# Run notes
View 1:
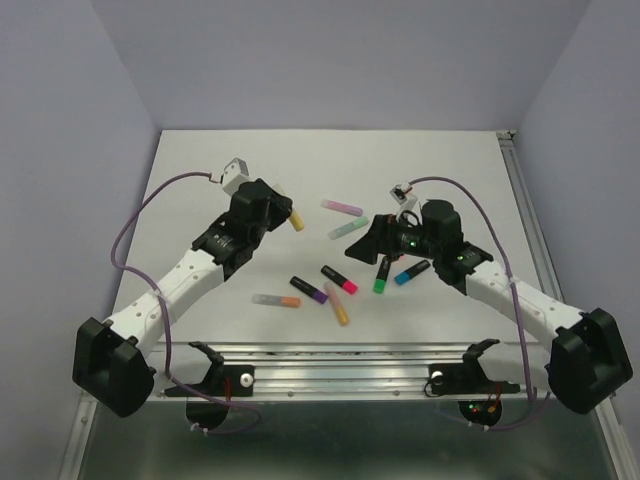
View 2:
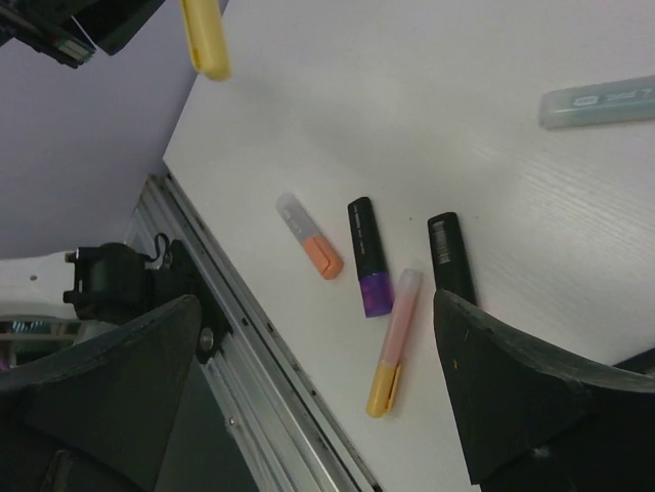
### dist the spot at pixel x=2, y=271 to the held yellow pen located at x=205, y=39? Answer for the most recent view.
Roughly 363 mm.

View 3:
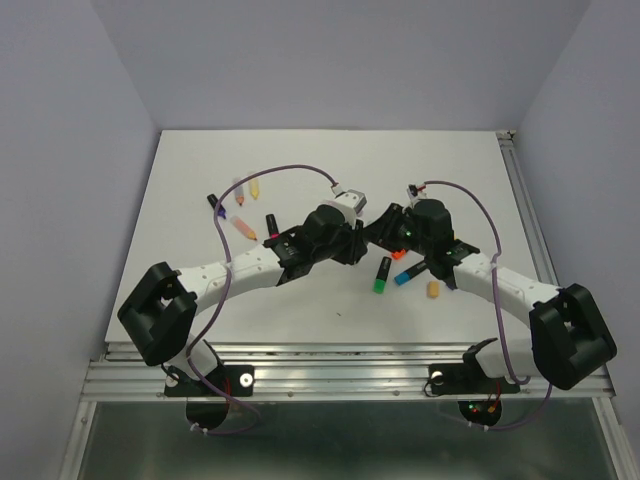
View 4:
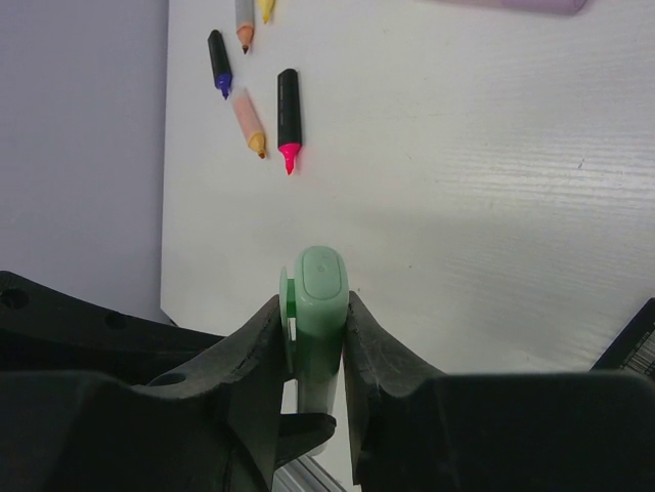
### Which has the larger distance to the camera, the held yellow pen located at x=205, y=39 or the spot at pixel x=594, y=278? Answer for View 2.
The spot at pixel x=594, y=278.

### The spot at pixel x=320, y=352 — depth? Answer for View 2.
Roughly 378 mm.

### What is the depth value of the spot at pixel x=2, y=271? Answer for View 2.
Roughly 404 mm.

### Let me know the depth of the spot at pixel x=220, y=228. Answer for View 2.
Roughly 531 mm.

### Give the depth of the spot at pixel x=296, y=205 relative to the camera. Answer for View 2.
Roughly 429 mm.

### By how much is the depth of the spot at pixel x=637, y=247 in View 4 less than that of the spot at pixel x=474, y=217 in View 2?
114 mm.

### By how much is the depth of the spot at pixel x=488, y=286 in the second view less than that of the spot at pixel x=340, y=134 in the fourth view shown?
56 mm.

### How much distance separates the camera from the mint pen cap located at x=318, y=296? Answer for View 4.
Roughly 107 mm.

